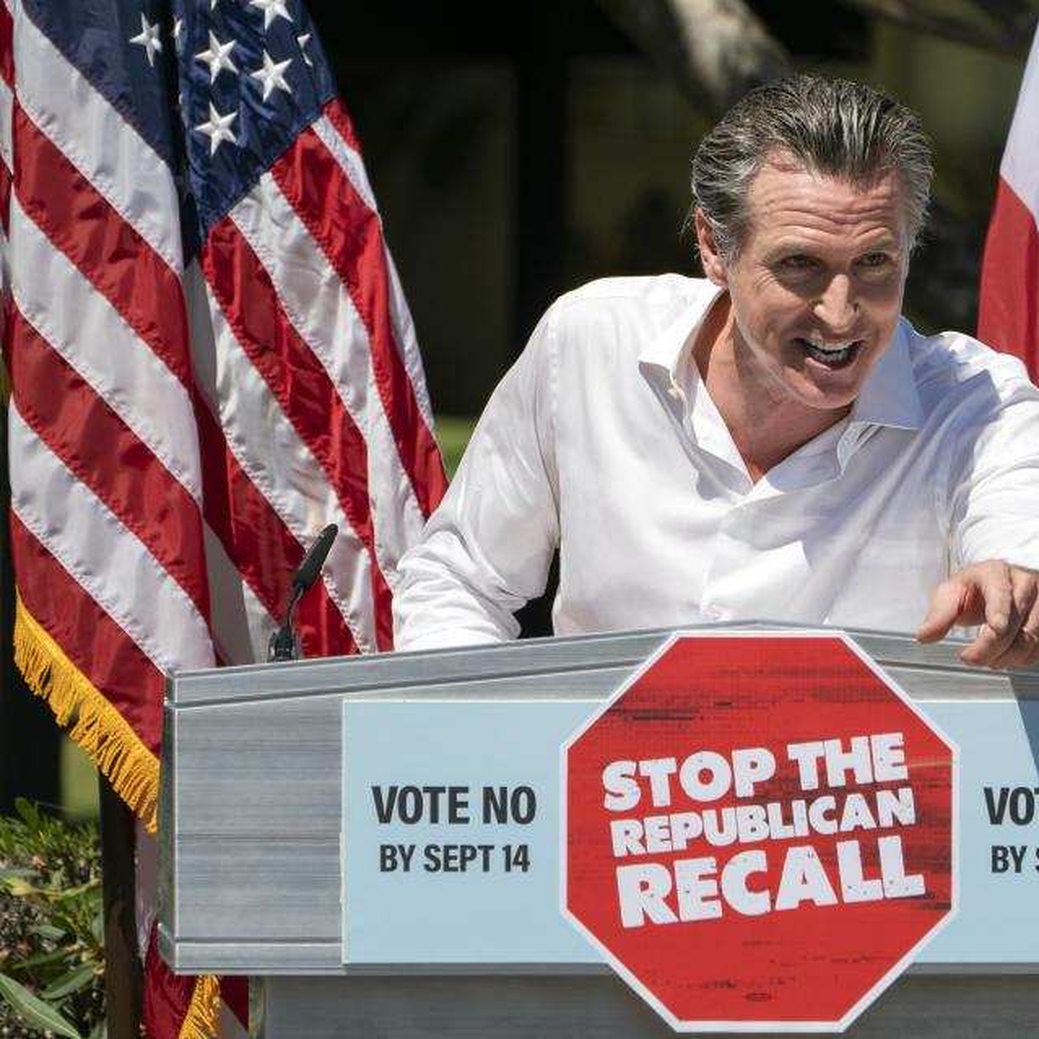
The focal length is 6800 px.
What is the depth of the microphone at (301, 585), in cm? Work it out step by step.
Opposite edges: (327, 525), (285, 661)
Physical size across the line of sight ≈ 16.8 cm
Apparent size = √((327 − 285)² + (661 − 525)²) = 142 px
Depth = focal length × physical size ÷ apparent size = 6800 × 16.8 ÷ 142 = 804.5 cm
